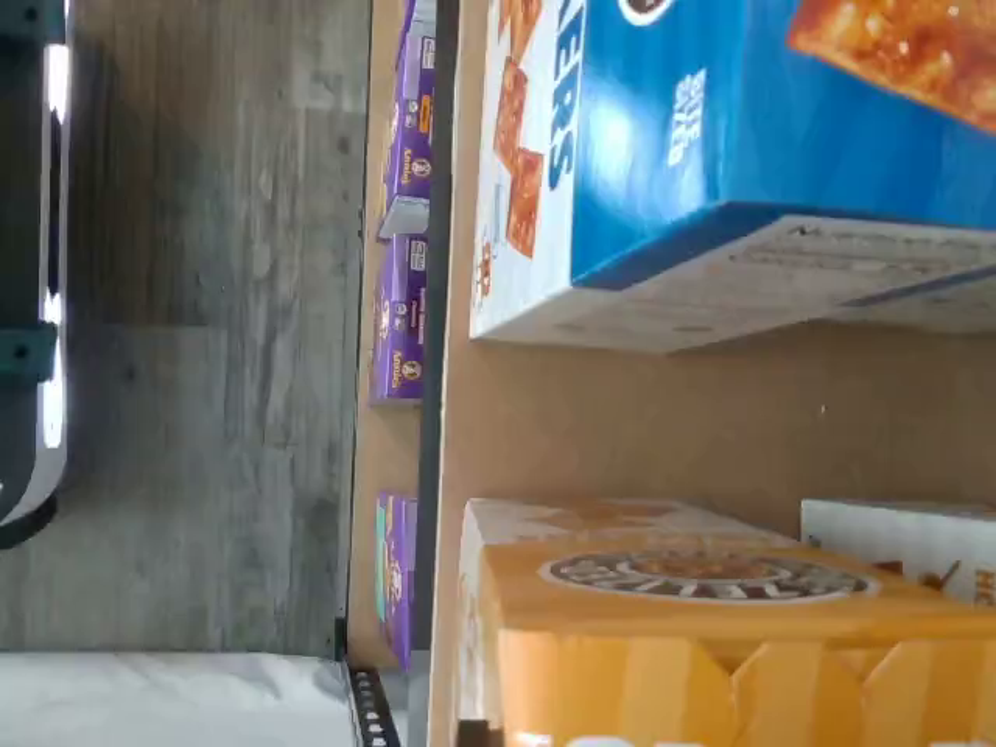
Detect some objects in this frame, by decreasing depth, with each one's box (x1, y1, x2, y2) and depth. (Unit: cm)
- purple box: [377, 493, 417, 671], 81.3 cm
- purple box: [380, 22, 436, 240], 79.5 cm
- purple box: [370, 235, 428, 403], 78.6 cm
- white box: [801, 500, 996, 605], 26.9 cm
- blue cracker box: [472, 0, 996, 352], 15.6 cm

